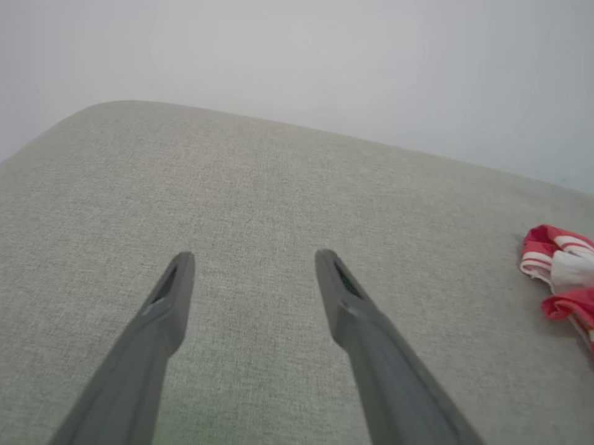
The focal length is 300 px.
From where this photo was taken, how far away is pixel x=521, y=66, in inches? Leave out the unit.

21.6

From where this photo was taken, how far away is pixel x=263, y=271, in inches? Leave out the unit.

8.2

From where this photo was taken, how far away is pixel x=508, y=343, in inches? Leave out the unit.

8.4

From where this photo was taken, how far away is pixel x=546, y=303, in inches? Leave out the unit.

9.2

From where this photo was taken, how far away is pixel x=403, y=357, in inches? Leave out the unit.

2.6

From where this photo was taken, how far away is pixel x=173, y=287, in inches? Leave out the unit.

3.2

